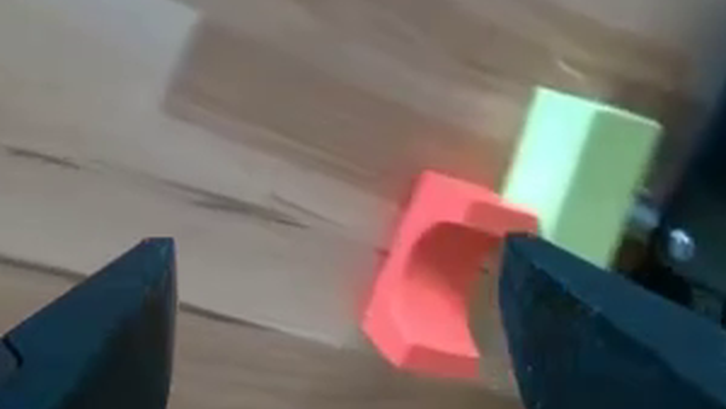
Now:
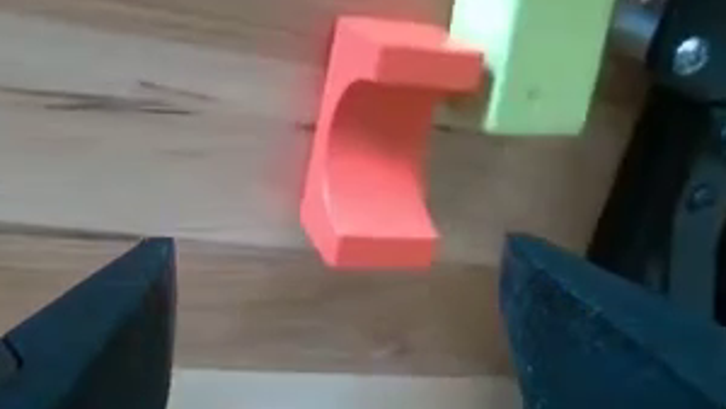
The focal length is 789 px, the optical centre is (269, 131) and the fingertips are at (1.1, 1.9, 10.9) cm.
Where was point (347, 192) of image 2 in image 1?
[413, 310]
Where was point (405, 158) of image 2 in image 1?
[456, 290]
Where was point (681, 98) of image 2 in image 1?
[674, 275]
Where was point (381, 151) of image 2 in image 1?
[439, 281]
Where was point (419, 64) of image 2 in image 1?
[496, 216]
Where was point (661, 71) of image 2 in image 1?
[660, 253]
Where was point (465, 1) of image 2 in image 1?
[519, 174]
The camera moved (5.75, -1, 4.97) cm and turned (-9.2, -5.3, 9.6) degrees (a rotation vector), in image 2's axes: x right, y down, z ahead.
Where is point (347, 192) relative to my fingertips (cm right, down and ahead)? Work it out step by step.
Match in image 1: (413, 310)
Lens distortion: small
Without the rotation = (413, 310) rotated by (9.2, 5.3, -9.6) degrees = (504, 151)
Shift in x = 504 - 347 = 157 px
Pixels from centre = 504 - 269 = 235 px
Depth = (focal length · move right - pixels from centre · move ahead) / shift = (789 · 5.75 - 235 · 4.97) / 157 = (4536.75 - 1167.95) / 157 = 3368.8 / 157 = 21.5 cm
Right of the camera = (x - centre x) · depth / focal length = (347 - 269) · 21.5 / 789 = 2.1 cm
Down from the camera = (y - centre y) · depth / focal length = (192 - 131) · 21.5 / 789 = 1.7 cm
Offset = (right, down, depth) - fingertips = (2.1, 1.7, 21.5) - (1.1, 1.9, 10.9) = (1.0, -0.2, 10.6) cm
Between the fingers? no
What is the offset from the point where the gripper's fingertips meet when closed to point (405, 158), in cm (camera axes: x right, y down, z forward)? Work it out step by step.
Match in image 1: (456, 290)
Lens distortion: small
Without the rotation = (456, 290) rotated by (9.2, 5.3, -9.6) degrees = (545, 125)
Shift in x = 545 - 405 = 140 px
Pixels from centre = 545 - 269 = 276 px
Depth = (focal length · move right - pixels from centre · move ahead) / shift = (789 · 5.75 - 276 · 4.97) / 140 = (4536.75 - 1371.72) / 140 = 3165.03 / 140 = 22.6 cm
Right of the camera = (x - centre x) · depth / focal length = (405 - 269) · 22.6 / 789 = 3.9 cm
Down from the camera = (y - centre y) · depth / focal length = (158 - 131) · 22.6 / 789 = 0.8 cm
Offset = (right, down, depth) - fingertips = (3.9, 0.8, 22.6) - (1.1, 1.9, 10.9) = (2.8, -1.1, 11.7) cm
Between the fingers? no
